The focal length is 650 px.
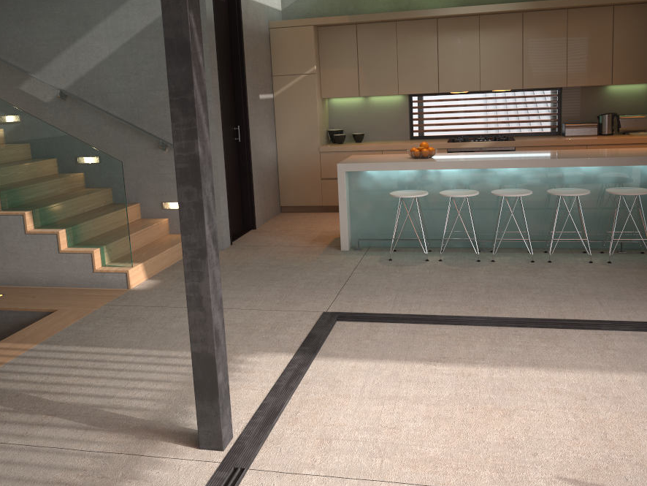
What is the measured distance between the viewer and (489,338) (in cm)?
427

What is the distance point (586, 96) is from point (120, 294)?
6.22m

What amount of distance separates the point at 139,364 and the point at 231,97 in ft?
13.6

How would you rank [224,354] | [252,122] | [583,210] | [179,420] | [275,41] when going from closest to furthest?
1. [224,354]
2. [179,420]
3. [583,210]
4. [252,122]
5. [275,41]

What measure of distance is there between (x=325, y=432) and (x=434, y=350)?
1.16 meters

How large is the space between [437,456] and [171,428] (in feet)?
4.31

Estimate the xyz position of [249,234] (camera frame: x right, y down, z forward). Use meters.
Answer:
(-0.87, -0.10, 7.63)

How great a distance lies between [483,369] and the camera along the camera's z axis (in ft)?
12.6

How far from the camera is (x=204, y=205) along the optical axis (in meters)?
2.82

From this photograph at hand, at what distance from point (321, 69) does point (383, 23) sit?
1014 mm

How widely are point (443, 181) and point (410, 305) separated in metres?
1.93

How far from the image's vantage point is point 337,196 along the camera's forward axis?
8.66 meters

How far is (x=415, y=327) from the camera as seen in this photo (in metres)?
4.53

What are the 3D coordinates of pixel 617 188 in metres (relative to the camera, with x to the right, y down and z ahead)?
(2.69, -0.49, 5.86)

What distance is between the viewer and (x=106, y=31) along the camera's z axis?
670 centimetres

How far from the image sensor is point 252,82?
774cm

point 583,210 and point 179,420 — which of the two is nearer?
point 179,420

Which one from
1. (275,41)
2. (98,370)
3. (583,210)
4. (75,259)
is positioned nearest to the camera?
(98,370)

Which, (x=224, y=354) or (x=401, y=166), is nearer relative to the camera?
(x=224, y=354)

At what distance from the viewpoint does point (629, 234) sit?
242 inches

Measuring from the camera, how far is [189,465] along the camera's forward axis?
9.81 ft

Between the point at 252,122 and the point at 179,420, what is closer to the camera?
the point at 179,420

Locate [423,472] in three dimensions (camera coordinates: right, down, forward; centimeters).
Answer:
(43, 99, 287)
